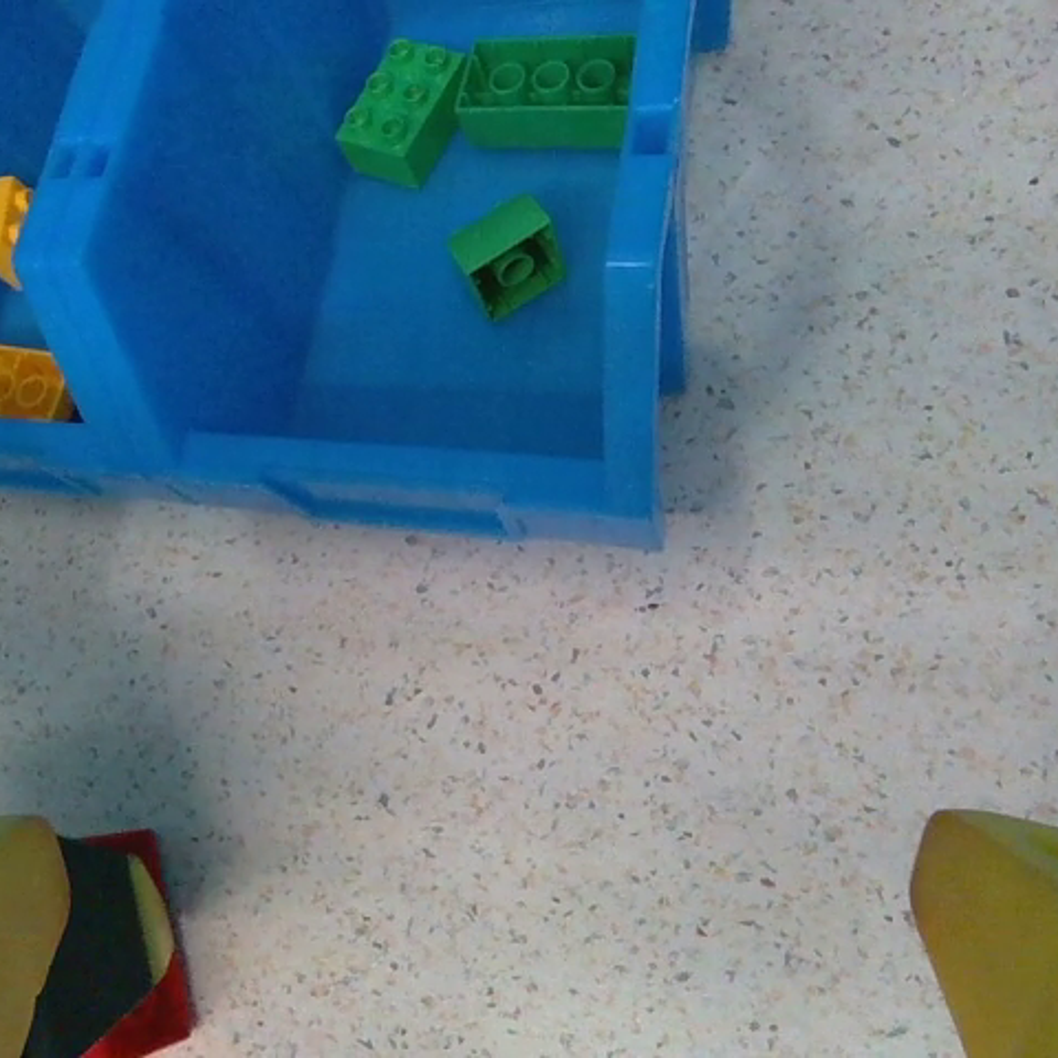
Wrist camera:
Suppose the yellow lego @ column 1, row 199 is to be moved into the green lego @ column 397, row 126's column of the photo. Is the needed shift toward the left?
no
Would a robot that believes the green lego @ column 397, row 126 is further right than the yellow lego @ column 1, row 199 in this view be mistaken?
no
